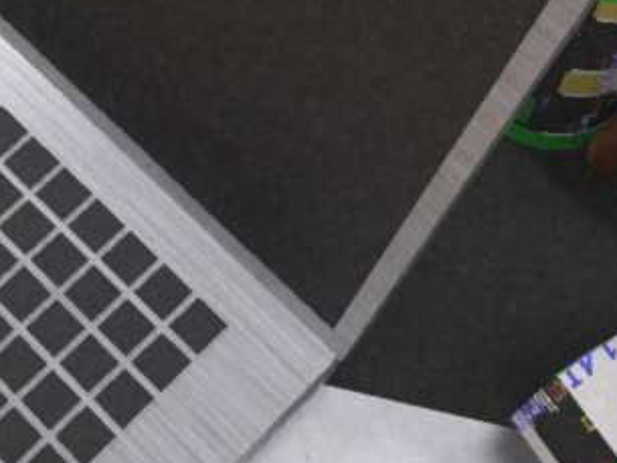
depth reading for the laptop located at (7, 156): 45.6 centimetres.
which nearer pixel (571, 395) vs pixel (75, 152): Pixel (571, 395).
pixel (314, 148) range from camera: 38.8 centimetres.
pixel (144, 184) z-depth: 45.2 centimetres.
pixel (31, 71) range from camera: 46.7 centimetres.
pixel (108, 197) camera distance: 45.0 centimetres.
